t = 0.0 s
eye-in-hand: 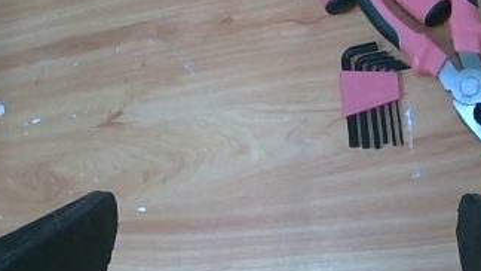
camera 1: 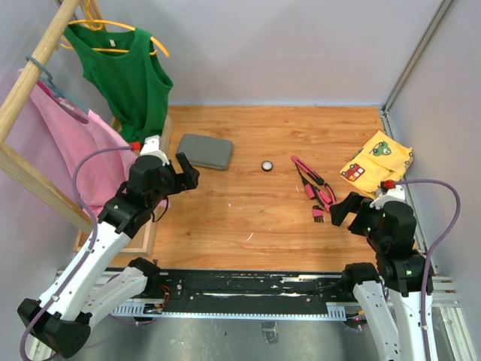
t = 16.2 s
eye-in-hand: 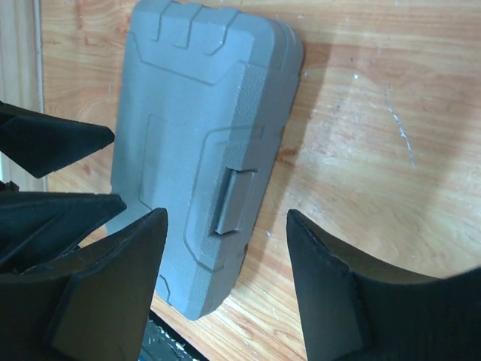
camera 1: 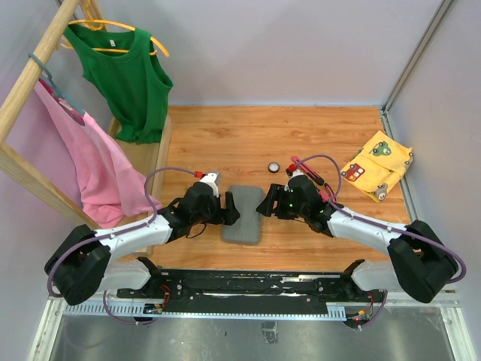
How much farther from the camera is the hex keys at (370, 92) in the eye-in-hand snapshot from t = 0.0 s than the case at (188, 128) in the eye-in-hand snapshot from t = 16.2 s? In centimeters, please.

16.7 centimetres

